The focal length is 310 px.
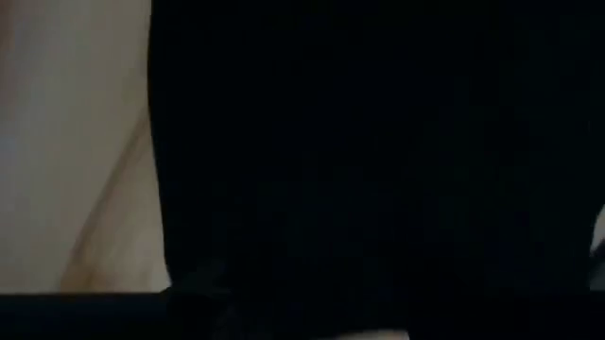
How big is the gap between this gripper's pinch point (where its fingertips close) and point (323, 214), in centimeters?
8.0

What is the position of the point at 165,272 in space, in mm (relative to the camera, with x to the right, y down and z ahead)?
(-87, 62, 190)

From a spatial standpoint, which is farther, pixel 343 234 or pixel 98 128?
pixel 343 234

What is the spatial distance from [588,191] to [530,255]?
6.0 centimetres

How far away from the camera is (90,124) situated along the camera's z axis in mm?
153

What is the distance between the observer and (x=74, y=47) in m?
0.14

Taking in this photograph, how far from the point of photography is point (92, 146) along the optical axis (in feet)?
0.52

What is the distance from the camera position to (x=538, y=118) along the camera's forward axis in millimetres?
189

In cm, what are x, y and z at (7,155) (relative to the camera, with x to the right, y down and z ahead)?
(-15.0, -0.9, 15.3)

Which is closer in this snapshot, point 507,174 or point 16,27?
point 16,27

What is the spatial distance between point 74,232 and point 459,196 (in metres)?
0.23

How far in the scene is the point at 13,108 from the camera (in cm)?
14.6

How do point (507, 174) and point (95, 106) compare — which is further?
point (507, 174)

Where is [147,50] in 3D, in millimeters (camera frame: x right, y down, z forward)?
(-75, -59, 146)

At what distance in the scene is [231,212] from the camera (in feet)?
0.59

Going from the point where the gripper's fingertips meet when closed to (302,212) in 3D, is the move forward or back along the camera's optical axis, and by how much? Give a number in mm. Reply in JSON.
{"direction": "forward", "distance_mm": 77}

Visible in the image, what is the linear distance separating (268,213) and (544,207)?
192 mm

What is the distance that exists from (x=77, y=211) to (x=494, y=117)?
0.812ft

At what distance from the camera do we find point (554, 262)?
231 millimetres

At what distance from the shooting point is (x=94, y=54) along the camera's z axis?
0.14 metres

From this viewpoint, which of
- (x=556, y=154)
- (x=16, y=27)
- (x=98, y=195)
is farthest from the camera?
(x=556, y=154)

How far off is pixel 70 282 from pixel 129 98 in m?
0.12

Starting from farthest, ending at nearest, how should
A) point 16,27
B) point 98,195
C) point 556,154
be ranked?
point 556,154, point 98,195, point 16,27

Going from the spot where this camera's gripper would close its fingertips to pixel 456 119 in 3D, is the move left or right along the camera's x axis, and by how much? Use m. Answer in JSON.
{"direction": "right", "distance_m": 0.079}

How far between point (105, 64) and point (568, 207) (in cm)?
30.3

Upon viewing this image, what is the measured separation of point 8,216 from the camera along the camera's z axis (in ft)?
0.54

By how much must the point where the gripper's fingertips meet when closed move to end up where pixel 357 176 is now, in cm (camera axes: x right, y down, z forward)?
(2.1, -1.7, 7.4)
